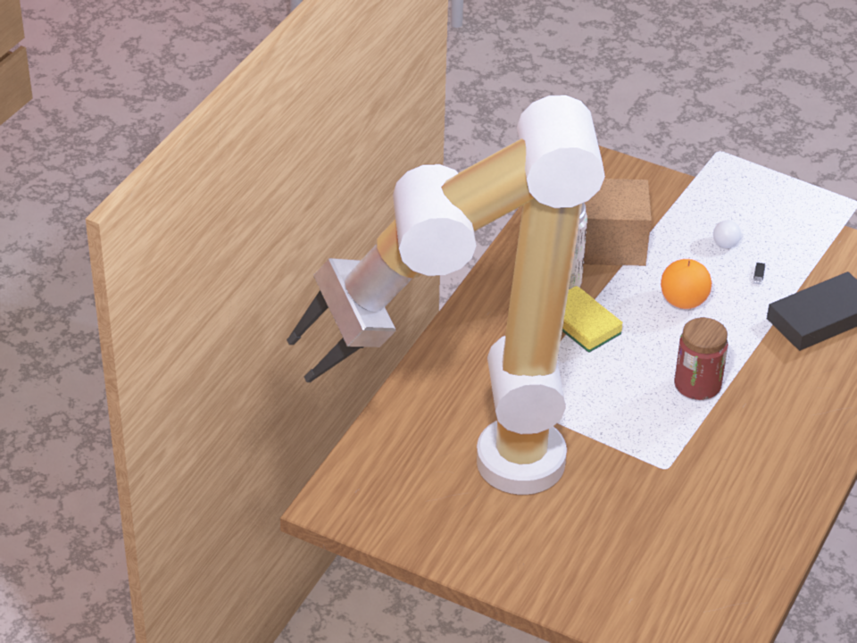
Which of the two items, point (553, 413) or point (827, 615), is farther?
point (827, 615)

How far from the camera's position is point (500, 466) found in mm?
2851

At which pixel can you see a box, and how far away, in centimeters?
(817,312), 309.2 centimeters

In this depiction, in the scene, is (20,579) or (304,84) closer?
(304,84)

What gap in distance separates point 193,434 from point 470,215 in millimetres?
717

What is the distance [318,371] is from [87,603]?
1178 mm

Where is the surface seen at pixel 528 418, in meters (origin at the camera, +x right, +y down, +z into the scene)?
(0.129, 0.126, 2.774)

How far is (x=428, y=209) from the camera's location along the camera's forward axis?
2521mm

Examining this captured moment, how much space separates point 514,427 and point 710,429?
1.080 feet

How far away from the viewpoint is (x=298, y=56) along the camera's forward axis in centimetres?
296.6

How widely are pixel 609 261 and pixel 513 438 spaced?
475mm

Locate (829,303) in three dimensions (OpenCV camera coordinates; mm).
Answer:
(584, -27, 3107)

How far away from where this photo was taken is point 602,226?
3.154m

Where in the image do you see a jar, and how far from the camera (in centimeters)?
[701, 358], 293.7 centimeters

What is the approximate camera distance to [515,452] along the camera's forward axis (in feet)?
9.322

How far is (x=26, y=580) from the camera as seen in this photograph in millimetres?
3742

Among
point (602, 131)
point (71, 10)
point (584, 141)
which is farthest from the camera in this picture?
point (71, 10)

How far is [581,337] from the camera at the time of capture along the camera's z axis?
3.061 meters

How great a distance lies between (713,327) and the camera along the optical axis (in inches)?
116.30
